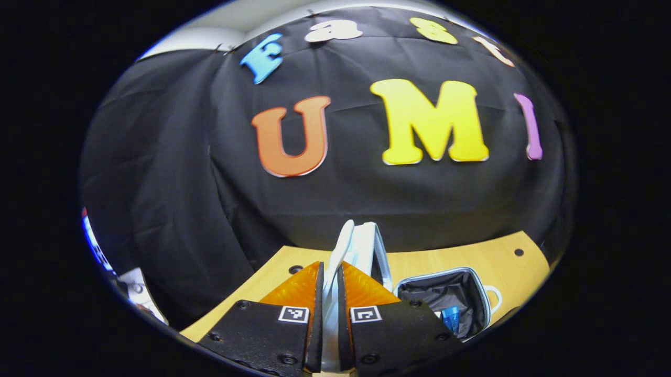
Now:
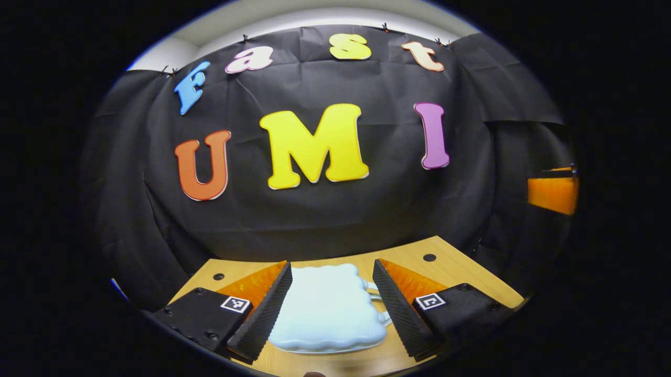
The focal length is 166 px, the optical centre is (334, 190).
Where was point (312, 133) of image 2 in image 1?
[434, 105]
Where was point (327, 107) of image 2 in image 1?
[443, 82]
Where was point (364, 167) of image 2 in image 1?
[484, 149]
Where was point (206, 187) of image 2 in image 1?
[296, 160]
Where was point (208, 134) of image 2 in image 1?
[298, 100]
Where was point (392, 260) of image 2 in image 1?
[490, 253]
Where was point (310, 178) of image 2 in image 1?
[432, 155]
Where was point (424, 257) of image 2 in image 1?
[515, 252]
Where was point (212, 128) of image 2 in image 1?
[301, 95]
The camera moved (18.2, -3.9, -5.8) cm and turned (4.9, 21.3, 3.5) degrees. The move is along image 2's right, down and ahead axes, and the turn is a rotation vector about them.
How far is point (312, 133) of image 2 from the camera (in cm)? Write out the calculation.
Match in image 1: (434, 105)
Lens distortion: too large to triangulate
Depth by eye ≈ 50.1 cm
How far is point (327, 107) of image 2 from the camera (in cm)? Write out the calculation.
Match in image 1: (443, 82)
Lens distortion: too large to triangulate
Depth by eye ≈ 49.0 cm
